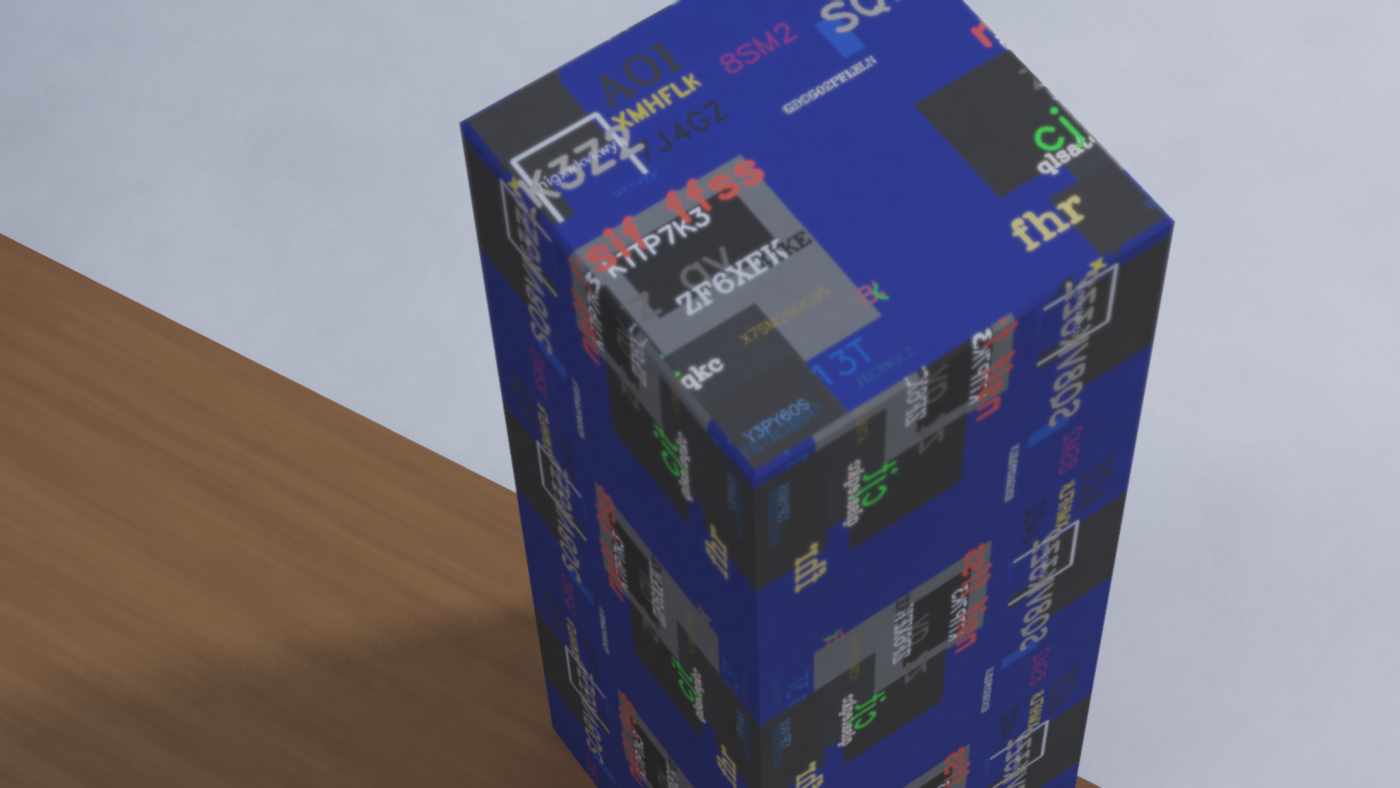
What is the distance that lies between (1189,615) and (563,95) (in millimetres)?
227

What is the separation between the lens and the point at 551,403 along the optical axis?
47.6cm

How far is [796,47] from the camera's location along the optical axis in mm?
443

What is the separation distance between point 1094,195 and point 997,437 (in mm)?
39

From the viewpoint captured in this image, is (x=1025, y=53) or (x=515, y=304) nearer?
(x=515, y=304)

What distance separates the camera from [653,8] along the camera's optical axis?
69.9cm

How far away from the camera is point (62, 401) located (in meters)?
0.647

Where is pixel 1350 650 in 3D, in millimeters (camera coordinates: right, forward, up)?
(127, 610, -50)

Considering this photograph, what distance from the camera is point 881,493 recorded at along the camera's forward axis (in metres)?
0.434

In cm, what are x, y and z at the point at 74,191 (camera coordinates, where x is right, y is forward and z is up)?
(-13.5, 67.7, 4.4)

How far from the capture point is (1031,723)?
21.31 inches

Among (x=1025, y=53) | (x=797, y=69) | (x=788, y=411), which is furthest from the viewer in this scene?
(x=1025, y=53)

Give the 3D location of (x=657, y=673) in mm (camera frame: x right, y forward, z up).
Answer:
(-7, 507, -45)

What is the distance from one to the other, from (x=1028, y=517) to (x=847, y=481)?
57 millimetres

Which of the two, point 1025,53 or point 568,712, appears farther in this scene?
point 1025,53

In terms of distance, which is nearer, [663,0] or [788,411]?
[788,411]

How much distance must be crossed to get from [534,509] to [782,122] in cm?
11.0

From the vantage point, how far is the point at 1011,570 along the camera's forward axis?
48.4 centimetres

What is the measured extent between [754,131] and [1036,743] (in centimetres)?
16.0

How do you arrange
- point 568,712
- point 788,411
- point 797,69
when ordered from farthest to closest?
point 568,712 → point 797,69 → point 788,411

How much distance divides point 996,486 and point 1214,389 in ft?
0.646

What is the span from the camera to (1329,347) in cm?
64.7

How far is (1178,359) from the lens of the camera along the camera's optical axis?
25.46 inches
